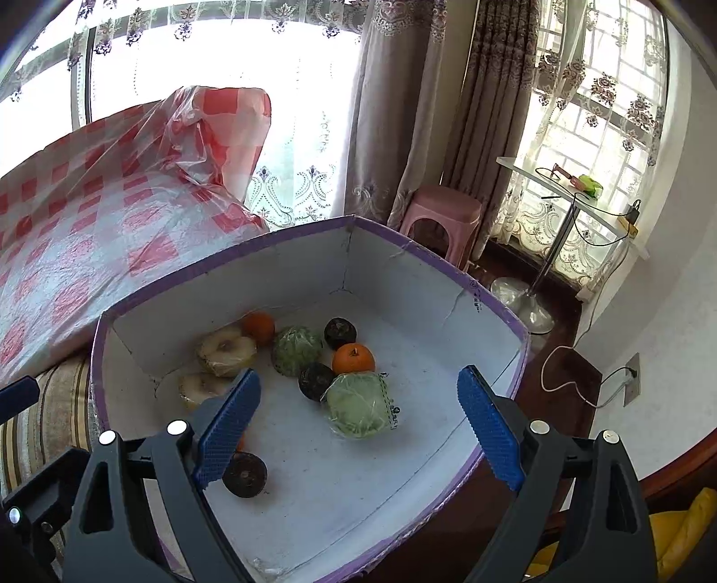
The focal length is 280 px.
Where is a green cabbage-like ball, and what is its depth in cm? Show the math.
Pixel: (297, 347)
Endpoints: (290, 376), (302, 326)
Size in pixels = sqrt((302 - 290)^2 + (376 - 326)^2) = 51 px
Real size: about 5.5 cm
Distance = focal length * real size / size in pixels = 280 * 5.5 / 51 = 30.2 cm
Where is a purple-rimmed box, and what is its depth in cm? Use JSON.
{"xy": [337, 502], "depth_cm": 19.3}
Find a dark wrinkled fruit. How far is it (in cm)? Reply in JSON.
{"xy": [245, 474], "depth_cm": 17.6}
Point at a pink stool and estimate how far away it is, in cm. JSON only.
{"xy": [449, 207], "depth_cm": 100.7}
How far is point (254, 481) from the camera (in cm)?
17.7
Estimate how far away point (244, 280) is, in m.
0.27
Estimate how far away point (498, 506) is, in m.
0.62
